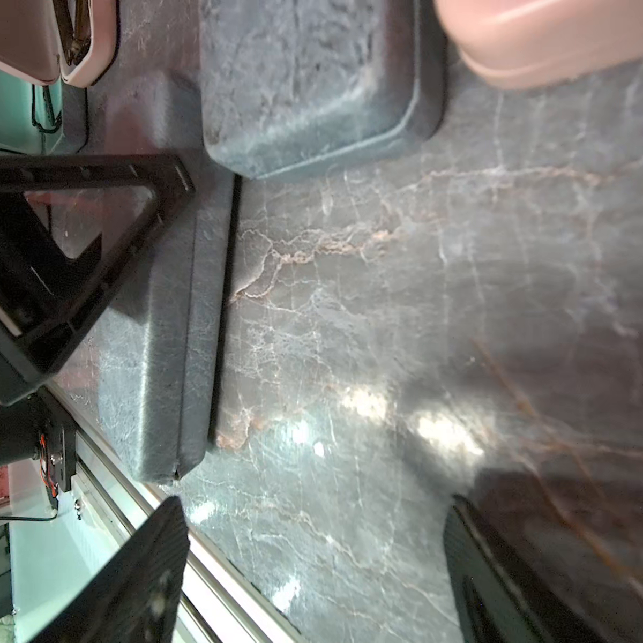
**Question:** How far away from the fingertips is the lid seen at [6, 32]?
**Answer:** The fingertips are 13.1 in from the lid seen at [6, 32].

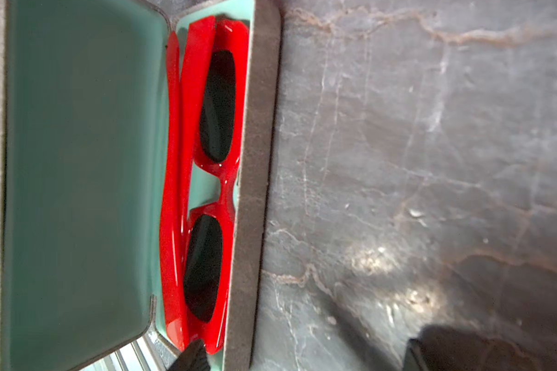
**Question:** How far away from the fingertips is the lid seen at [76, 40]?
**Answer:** The fingertips are 5.6 in from the lid seen at [76, 40].

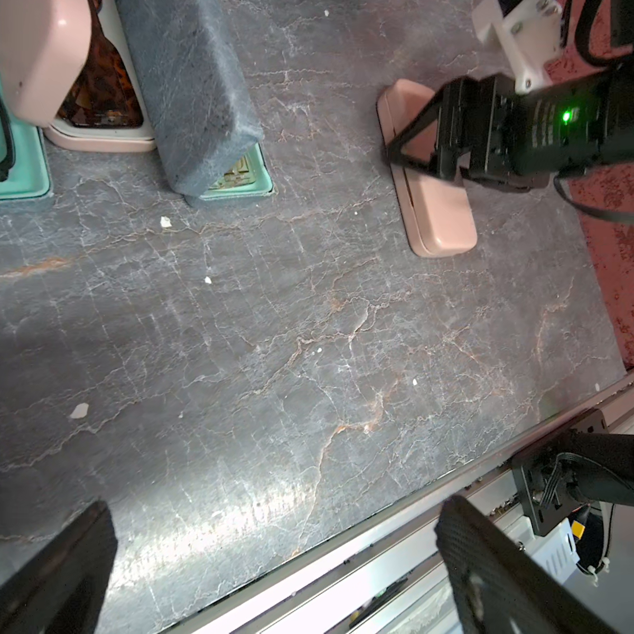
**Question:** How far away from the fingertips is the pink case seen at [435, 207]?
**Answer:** The fingertips are 12.1 in from the pink case seen at [435, 207].

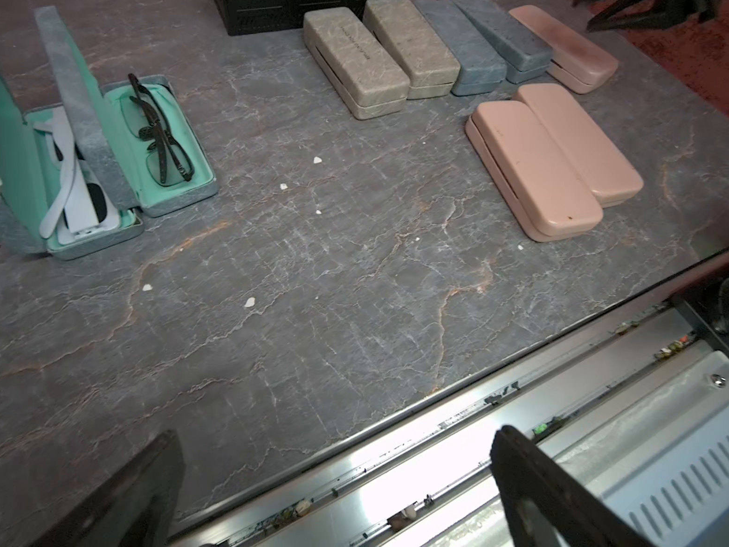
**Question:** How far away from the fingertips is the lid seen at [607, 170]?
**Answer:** The fingertips are 15.3 in from the lid seen at [607, 170].

